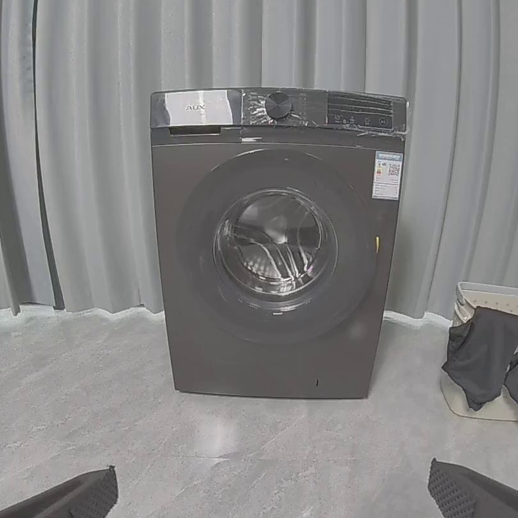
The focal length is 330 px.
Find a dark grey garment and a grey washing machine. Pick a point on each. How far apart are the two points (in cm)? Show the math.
Dark grey garment: at (482, 348), depth ~ 77.6 cm
Grey washing machine: at (276, 187), depth ~ 74.6 cm
Offset in the image plane ~ 66.1 cm
Depth offset = 77.6 - 74.6 = 3.0 cm
Distance = sqrt(offset in the image plane**2 + depth offset**2) = sqrt(66.1**2 + 3.0**2) = 66.2 cm
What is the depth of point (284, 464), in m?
0.772
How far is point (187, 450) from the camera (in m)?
0.807
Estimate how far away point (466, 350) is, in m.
0.803
